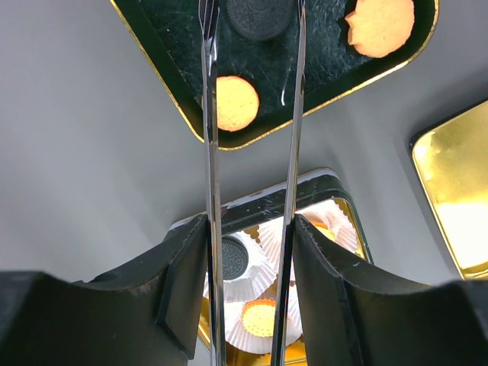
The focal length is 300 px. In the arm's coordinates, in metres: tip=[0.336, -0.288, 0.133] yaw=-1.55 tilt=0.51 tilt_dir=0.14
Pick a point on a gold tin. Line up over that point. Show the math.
Gold tin: pixel (450, 154)
Going straight down, the gripper lands at: (260, 157)
Offset right in the picture ≈ 0.156 m
Offset up in the picture ≈ 0.005 m
Picture right, in the arm's axes = (cos(yaw), sin(yaw)) = (cos(-1.55), sin(-1.55)) = (0.021, -1.000)
Picture up, in the arm's axes = (-sin(yaw), cos(yaw)) = (1.000, 0.021)
Move = offset right · picture right + offset up · picture up = 0.156 · (0.021, -1.000) + 0.005 · (1.000, 0.021) = (0.008, -0.156) m
New position = tip + move = (0.336, -0.288) + (0.008, -0.156) = (0.344, -0.444) m
Length of the move = √(0.008² + (-0.156)²) = 0.156 m
Already lined up (within 0.02 m)? 0.156 ≥ 0.02, so no
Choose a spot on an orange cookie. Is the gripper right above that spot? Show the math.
Orange cookie: pixel (380, 23)
Going straight down, the gripper lands at: (260, 157)
Offset right in the picture ≈ 0.079 m
Offset up in the picture ≈ 0.099 m
Picture right, in the arm's axes = (cos(yaw), sin(yaw)) = (cos(-1.55), sin(-1.55)) = (0.021, -1.000)
Picture up, in the arm's axes = (-sin(yaw), cos(yaw)) = (1.000, 0.021)
Move = offset right · picture right + offset up · picture up = 0.079 · (0.021, -1.000) + 0.099 · (1.000, 0.021) = (0.101, -0.077) m
New position = tip + move = (0.336, -0.288) + (0.101, -0.077) = (0.437, -0.365) m
Length of the move = √(0.101² + (-0.077)²) = 0.127 m
Lined up (within 0.02 m)? 0.127 ≥ 0.02, so no
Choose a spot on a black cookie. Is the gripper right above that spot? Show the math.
Black cookie: pixel (234, 252)
Going straight down, the gripper lands at: (260, 157)
Offset right in the picture ≈ -0.023 m
Offset up in the picture ≈ -0.088 m
Picture right, in the arm's axes = (cos(yaw), sin(yaw)) = (cos(-1.55), sin(-1.55)) = (0.021, -1.000)
Picture up, in the arm's axes = (-sin(yaw), cos(yaw)) = (1.000, 0.021)
Move = offset right · picture right + offset up · picture up = -0.023 · (0.021, -1.000) + (-0.088) · (1.000, 0.021) = (-0.088, 0.021) m
New position = tip + move = (0.336, -0.288) + (-0.088, 0.021) = (0.248, -0.267) m
Length of the move = √((-0.088)² + 0.021²) = 0.090 m
Lined up (within 0.02 m)? 0.090 ≥ 0.02, so no
